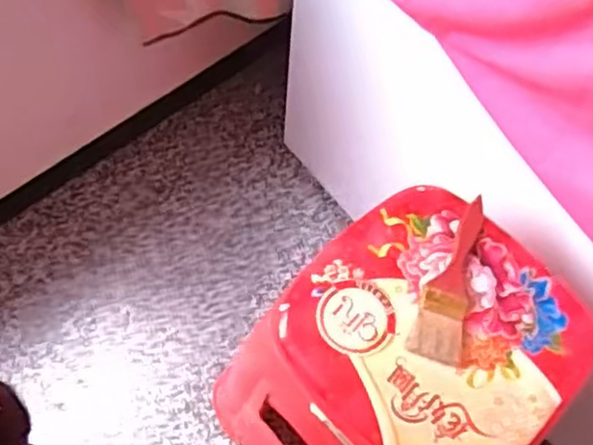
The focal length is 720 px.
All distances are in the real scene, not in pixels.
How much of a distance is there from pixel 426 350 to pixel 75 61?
0.747 metres

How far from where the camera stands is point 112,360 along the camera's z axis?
4.298 ft

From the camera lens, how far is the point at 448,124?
1328mm

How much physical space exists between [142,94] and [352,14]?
16.53 inches

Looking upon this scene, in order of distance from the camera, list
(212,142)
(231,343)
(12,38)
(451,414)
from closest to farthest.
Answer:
(451,414)
(12,38)
(231,343)
(212,142)

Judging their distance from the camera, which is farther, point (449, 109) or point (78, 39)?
point (449, 109)

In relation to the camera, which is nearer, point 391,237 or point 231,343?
point 391,237

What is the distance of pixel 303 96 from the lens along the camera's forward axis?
138.3 centimetres

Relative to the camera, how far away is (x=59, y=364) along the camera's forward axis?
1.298m

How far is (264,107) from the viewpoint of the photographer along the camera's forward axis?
1.558 metres

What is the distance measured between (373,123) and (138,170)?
19.19 inches

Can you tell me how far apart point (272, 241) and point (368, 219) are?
625 millimetres

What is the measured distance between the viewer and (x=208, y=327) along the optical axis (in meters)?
1.349

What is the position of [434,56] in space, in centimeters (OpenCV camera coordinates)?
(23.2, -27.9, 122.7)

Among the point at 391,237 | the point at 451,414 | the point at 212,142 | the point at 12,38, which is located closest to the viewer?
the point at 451,414

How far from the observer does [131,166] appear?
1.474 m

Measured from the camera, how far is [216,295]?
54.11 inches

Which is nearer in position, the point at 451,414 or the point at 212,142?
the point at 451,414

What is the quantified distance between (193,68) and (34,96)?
311 mm

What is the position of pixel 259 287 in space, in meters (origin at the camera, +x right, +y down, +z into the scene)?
(-0.071, 0.124, 1.381)

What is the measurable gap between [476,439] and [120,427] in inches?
28.96

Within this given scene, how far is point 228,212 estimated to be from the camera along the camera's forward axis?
1457 mm

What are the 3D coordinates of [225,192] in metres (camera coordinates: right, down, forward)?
(-0.145, -0.062, 1.475)
